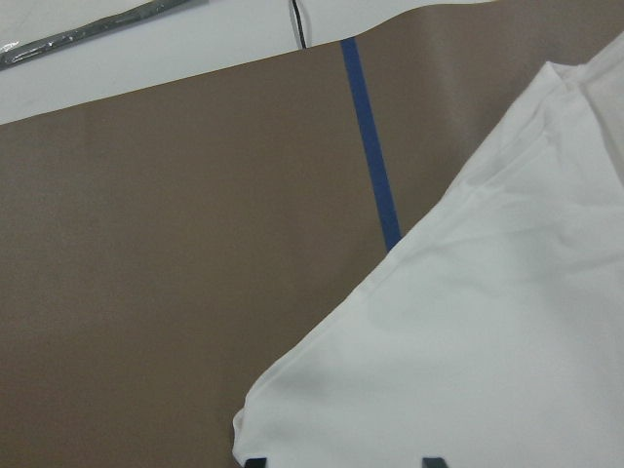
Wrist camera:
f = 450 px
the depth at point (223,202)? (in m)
0.292 m
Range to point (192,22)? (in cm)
42.1 cm
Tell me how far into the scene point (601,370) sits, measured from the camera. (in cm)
23.4 cm
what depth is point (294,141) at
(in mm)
295 mm
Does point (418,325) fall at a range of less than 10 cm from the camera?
No
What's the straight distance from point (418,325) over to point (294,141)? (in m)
0.139 m
